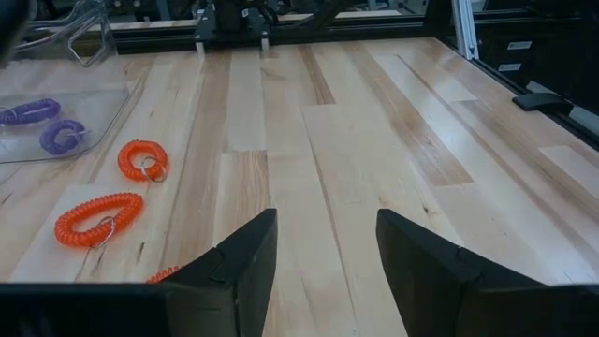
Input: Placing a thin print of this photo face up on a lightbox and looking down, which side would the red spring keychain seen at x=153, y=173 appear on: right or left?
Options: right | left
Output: left
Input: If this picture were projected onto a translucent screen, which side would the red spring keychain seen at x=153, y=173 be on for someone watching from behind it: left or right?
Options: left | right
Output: right
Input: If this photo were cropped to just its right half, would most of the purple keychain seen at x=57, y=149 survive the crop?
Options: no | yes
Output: no
